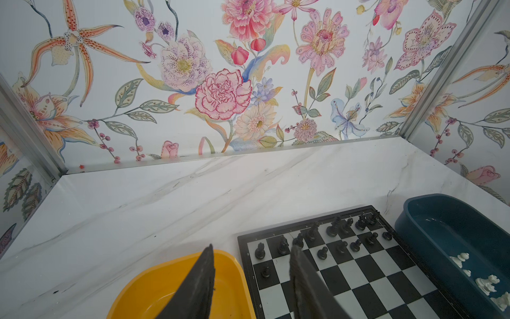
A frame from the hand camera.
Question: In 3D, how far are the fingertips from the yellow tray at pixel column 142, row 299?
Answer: 251 mm

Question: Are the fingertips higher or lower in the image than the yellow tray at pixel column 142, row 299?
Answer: higher

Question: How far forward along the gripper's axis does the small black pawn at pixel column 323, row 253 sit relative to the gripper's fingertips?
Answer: 143 mm

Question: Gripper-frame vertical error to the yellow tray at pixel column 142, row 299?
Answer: down 187 mm

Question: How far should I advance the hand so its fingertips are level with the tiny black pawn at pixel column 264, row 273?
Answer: 116 mm

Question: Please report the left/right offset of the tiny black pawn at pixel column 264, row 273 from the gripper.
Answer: right 22 mm

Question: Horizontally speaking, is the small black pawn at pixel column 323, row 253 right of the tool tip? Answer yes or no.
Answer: yes

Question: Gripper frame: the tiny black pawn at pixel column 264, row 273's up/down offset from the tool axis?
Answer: down 200 mm

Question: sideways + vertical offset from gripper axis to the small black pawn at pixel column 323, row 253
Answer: right 125 mm, down 193 mm

